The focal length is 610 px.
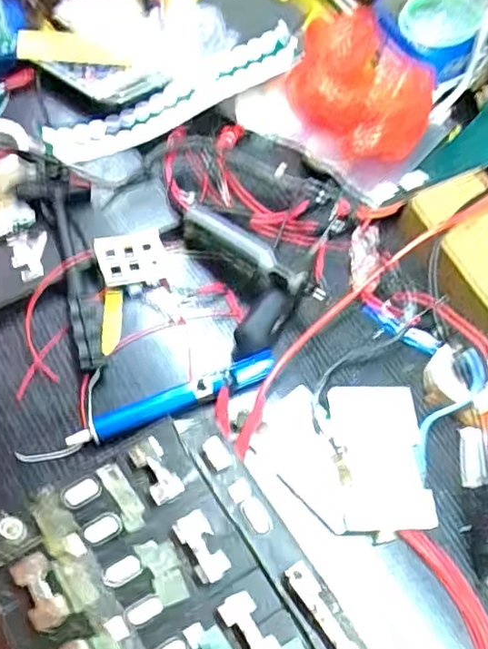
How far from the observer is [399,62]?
2.132 ft

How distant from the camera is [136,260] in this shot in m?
0.580

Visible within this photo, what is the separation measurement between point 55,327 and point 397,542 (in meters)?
0.352

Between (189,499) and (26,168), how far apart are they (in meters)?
0.352

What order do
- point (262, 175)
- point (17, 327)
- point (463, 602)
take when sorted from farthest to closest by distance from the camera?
point (262, 175) > point (17, 327) > point (463, 602)

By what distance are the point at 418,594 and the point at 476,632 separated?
47mm

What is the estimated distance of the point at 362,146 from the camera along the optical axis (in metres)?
0.636

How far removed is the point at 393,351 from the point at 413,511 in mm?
157

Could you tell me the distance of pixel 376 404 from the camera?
530 millimetres

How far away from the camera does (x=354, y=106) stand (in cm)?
63.2

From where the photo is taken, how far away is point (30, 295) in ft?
1.808

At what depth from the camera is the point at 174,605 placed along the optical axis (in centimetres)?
35.9

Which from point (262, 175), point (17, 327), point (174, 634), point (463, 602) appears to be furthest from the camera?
point (262, 175)

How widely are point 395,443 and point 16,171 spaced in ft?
1.372

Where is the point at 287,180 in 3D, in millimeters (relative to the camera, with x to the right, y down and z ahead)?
(44, -148, 646)

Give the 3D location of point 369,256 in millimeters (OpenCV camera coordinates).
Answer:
(118, -64, 591)

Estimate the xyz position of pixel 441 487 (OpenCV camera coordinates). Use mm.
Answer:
(164, 137, 513)

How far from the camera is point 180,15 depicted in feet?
2.283

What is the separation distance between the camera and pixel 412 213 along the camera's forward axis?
2.034 ft

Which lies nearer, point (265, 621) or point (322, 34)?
point (265, 621)

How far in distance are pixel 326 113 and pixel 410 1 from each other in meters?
0.193

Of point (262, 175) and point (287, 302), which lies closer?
point (287, 302)

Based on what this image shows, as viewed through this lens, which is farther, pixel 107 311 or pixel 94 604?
pixel 107 311
